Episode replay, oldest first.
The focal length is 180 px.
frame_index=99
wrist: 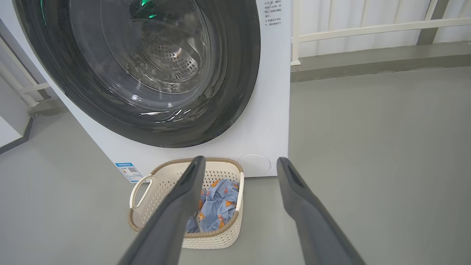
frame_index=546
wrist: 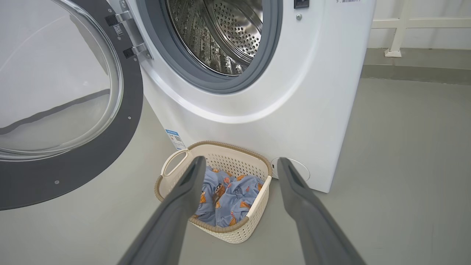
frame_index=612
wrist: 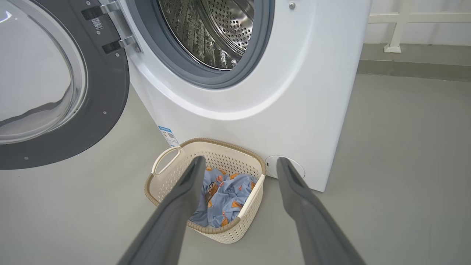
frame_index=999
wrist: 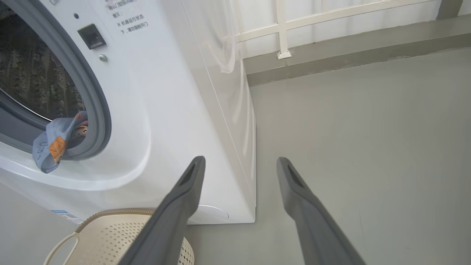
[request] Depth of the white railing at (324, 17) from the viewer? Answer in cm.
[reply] That's 86.1 cm.
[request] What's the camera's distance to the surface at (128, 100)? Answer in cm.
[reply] It's about 23.4 cm away.
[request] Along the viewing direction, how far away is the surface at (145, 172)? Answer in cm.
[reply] Its depth is about 31.2 cm.
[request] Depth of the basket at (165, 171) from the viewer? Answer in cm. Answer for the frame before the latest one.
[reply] About 50.1 cm from the camera.
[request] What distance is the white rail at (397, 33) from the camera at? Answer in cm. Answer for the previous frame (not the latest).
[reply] 78.5 cm from the camera.
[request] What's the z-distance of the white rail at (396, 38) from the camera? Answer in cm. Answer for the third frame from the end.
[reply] Close to 80.6 cm.
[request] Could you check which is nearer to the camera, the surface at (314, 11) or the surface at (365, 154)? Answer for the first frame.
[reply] The surface at (365, 154) is closer.
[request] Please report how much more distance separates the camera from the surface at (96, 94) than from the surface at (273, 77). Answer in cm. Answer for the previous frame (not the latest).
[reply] Around 9.0 cm, I think.
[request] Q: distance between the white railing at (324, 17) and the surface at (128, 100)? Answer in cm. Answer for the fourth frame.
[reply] Somewhere around 99.0 cm.
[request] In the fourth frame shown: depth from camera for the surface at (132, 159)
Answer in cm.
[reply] It's about 31.6 cm away.
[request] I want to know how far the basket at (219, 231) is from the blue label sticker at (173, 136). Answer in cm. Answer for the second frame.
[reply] Around 42.4 cm.
